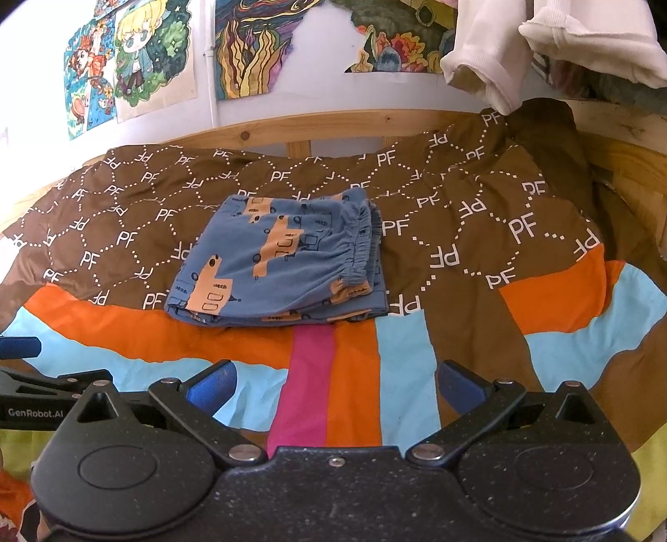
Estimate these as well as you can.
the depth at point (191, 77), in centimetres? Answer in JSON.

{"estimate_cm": 55}

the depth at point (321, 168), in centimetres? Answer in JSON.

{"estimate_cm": 54}

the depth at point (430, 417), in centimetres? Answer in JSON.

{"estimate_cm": 19}

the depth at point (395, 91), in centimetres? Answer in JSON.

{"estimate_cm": 56}

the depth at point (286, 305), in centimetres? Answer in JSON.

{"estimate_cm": 29}

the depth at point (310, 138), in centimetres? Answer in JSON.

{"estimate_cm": 57}

